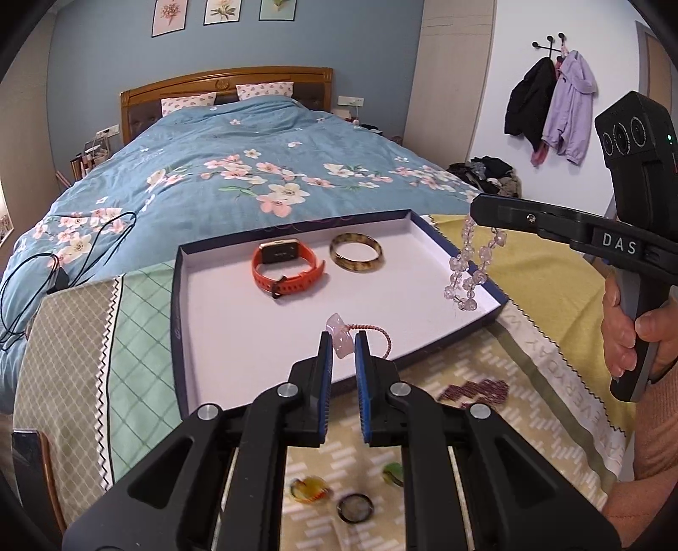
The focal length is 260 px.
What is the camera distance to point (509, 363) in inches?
7.95

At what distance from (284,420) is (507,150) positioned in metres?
2.004

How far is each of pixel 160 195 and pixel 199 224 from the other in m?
0.200

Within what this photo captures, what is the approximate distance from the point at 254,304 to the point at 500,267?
31.7 cm

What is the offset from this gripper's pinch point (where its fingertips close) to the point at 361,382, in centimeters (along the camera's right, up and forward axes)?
(0.7, -0.3, -4.5)

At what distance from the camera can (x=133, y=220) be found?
472mm

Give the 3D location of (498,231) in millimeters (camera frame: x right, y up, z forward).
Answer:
(102, 27, 146)

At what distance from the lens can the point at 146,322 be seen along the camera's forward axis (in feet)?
0.630

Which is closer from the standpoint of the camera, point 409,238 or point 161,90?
point 409,238

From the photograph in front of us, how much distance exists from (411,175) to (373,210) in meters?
0.406

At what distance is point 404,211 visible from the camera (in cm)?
34.4

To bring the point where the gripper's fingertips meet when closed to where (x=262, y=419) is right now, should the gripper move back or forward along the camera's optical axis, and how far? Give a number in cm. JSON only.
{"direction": "back", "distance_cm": 6.8}

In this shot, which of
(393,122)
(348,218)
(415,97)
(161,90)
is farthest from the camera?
(393,122)

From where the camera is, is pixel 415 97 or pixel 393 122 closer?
pixel 415 97

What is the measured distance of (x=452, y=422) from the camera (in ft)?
0.218

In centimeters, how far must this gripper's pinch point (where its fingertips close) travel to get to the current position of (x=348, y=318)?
10.0

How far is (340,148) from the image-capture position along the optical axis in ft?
3.355

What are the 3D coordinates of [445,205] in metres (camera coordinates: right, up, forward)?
(0.279, 0.183, 0.652)

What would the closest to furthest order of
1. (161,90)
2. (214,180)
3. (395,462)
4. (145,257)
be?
1. (395,462)
2. (145,257)
3. (214,180)
4. (161,90)

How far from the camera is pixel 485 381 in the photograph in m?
0.187

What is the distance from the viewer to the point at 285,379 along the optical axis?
7.00 inches

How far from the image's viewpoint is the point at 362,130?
130.4cm

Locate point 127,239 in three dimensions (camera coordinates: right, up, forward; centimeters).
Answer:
(-41.4, 6.6, 37.5)

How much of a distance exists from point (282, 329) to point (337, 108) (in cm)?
237.3

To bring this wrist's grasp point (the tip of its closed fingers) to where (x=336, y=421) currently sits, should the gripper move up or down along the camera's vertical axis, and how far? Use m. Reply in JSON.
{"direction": "down", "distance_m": 0.067}

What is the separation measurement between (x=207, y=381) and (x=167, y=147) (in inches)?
41.76

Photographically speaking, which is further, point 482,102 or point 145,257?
point 482,102
